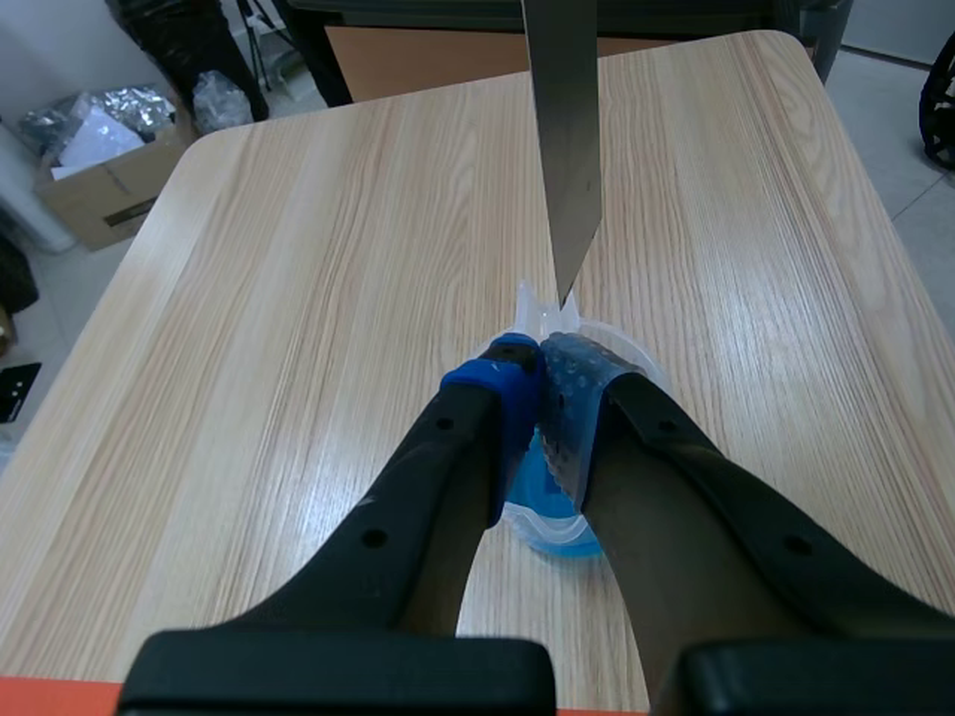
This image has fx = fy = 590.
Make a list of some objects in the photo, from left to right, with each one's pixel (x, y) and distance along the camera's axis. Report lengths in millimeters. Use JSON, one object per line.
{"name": "cardboard box", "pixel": [103, 205], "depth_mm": 1903}
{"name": "clear plastic bag", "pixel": [143, 109], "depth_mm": 1955}
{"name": "black plastic bag", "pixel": [187, 39], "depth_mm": 1986}
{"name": "clear plastic bag", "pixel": [220, 103], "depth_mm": 2079}
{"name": "cardboard box", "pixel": [375, 63], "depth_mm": 915}

